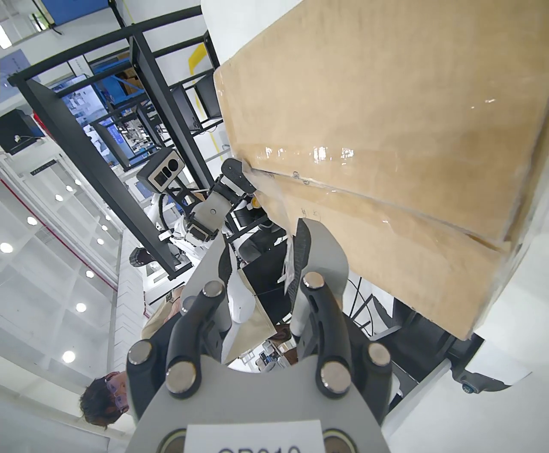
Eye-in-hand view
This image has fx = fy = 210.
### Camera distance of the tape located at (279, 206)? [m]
about 0.31 meters

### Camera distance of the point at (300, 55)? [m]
about 0.13 meters

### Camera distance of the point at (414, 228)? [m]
about 0.14 meters

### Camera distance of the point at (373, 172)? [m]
about 0.13 meters

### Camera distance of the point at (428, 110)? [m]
about 0.09 meters

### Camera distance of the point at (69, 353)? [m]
about 3.19 meters

